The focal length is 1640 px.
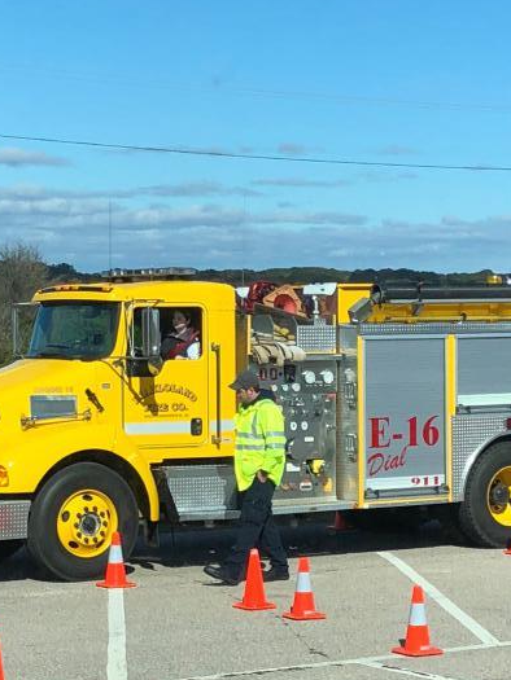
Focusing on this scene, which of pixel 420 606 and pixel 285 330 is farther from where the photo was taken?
pixel 285 330

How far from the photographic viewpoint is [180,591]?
1373 cm

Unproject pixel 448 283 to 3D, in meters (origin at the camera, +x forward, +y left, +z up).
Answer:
(16.62, -1.94, 0.57)

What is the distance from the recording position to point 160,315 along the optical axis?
15013 mm

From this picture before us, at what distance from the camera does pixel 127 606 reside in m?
12.9

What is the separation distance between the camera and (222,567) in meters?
14.5

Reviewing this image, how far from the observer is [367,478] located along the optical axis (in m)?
15.8

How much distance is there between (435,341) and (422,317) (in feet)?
0.87

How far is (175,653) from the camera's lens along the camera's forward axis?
10861 millimetres

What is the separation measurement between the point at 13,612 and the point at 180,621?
1375 millimetres

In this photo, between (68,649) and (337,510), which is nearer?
(68,649)

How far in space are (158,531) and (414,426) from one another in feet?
8.90

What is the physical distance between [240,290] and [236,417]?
1598 millimetres

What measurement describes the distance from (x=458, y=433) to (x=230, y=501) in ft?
9.06

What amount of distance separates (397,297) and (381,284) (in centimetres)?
21

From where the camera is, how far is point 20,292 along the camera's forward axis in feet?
149

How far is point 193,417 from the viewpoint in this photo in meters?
15.0

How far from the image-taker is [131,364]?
48.3 feet

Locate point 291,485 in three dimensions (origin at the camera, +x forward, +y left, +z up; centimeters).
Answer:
(1554, -34, -138)

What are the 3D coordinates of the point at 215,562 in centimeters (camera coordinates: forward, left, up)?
(1575, 38, -215)

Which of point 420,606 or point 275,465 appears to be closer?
point 420,606
